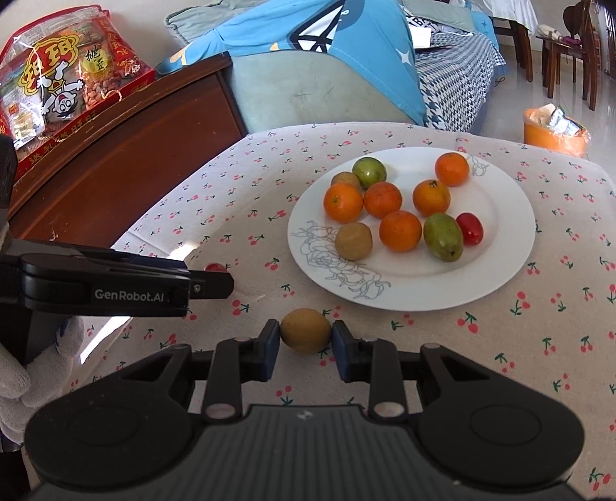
1. Between the white plate @ x=508, y=270 and the dark wooden cabinet @ x=127, y=162, how far is it?
a: 0.462 metres b: 0.218 metres
a
2. Camera-to-spot at x=138, y=303 range?
a: 0.109 metres b: 0.051 metres
a
3. what depth is the spot at x=306, y=227 at
a: 0.238 metres b: 0.152 metres
a
4. Which is nearest the camera out of the brown kiwi @ x=305, y=330 and the dark wooden cabinet @ x=127, y=162?
a: the dark wooden cabinet b: the brown kiwi
b
5. i need the depth for the small red tomato @ x=470, y=228
a: 0.173 metres b: 0.093 metres
a
